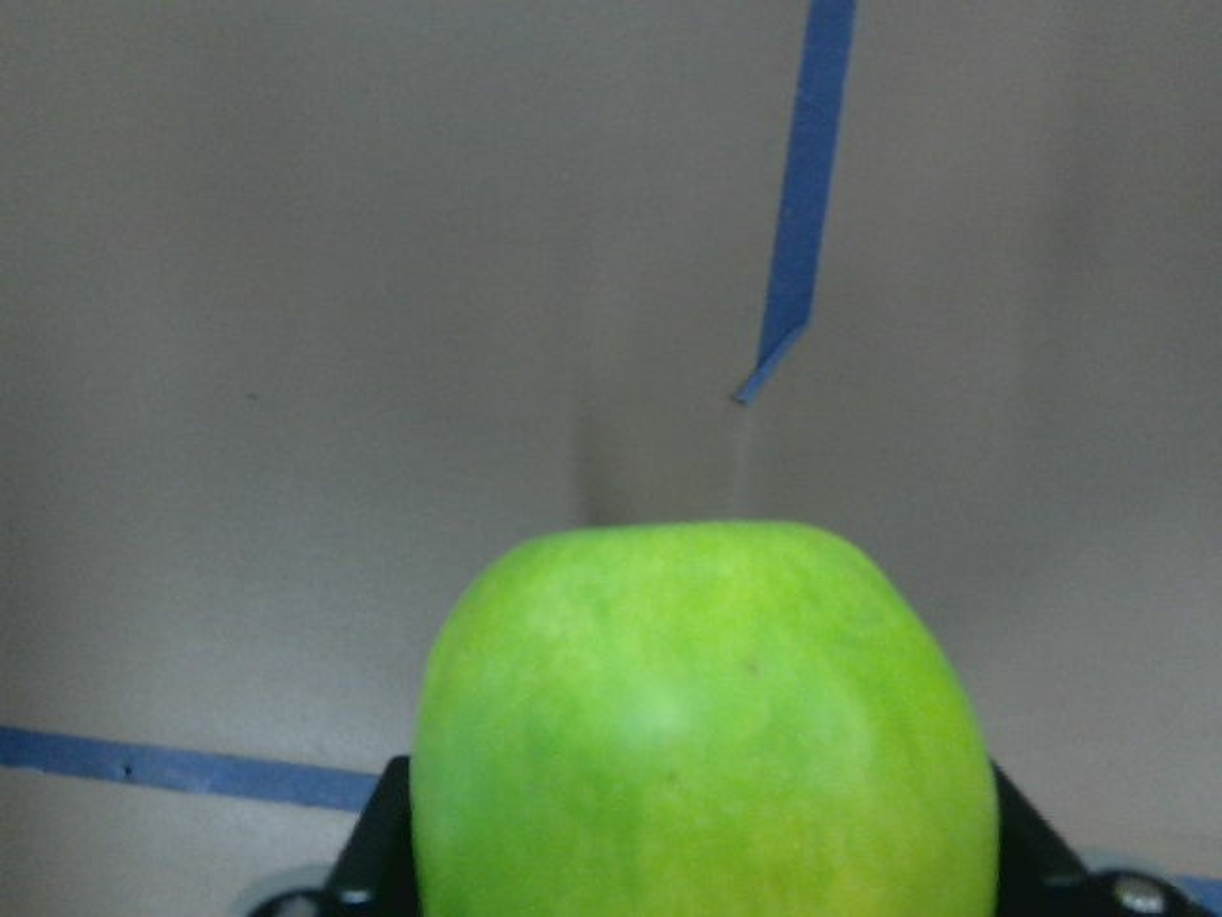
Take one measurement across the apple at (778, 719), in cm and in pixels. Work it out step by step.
Physical size: about 9.8 cm
Edges: (419, 719), (974, 719)
Size in the image = 974 - 419 = 555 px
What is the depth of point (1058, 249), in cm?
18.7
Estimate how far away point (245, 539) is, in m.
0.20
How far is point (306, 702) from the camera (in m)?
0.20
